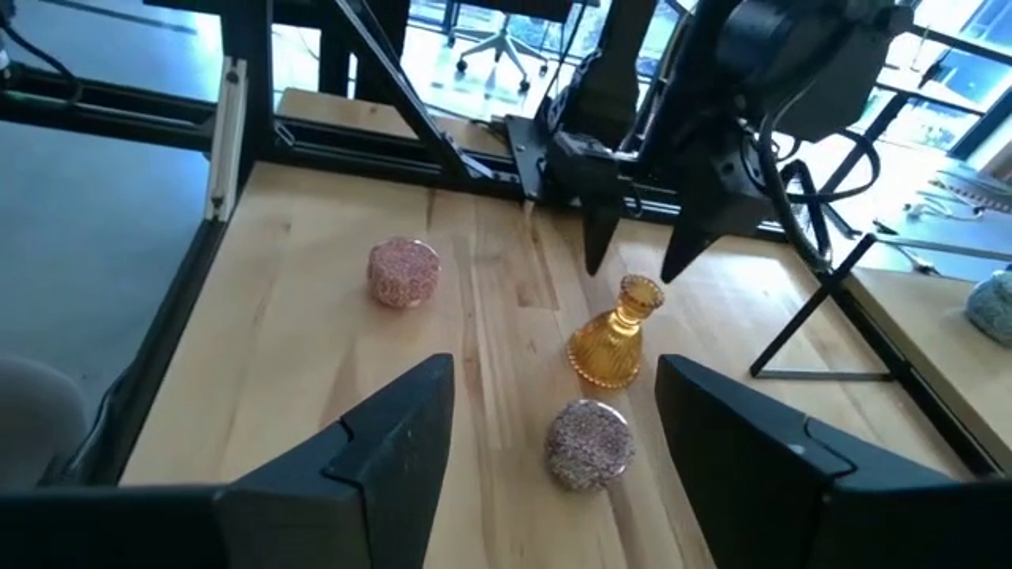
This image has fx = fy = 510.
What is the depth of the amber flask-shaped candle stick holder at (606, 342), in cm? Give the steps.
Physical span: about 10.3 cm
Opposite edges: (594, 383), (632, 275)
Span in the image = sqrt((632 - 594)^2 + (383 - 275)^2) = 114 px
Depth = focal length * physical span / span in the image = 510 * 10.3 / 114 = 46.1 cm
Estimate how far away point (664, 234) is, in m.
0.678
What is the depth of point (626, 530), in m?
0.365
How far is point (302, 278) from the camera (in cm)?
45.0
